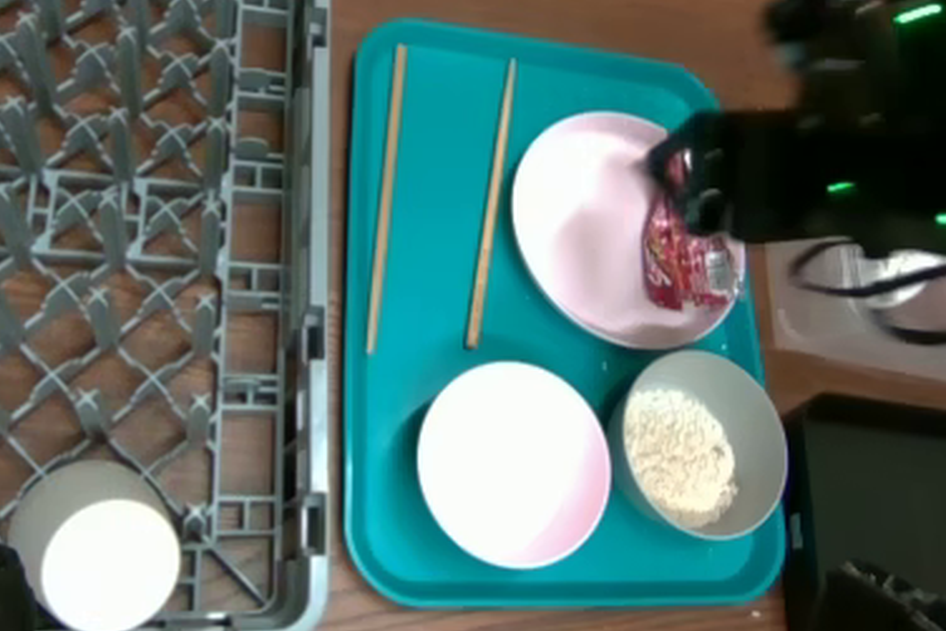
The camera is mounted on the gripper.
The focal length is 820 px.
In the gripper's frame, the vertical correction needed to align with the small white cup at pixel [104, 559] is 17.7 cm down.
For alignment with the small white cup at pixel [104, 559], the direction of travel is left.
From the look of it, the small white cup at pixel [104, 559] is 34.3 cm from the camera.
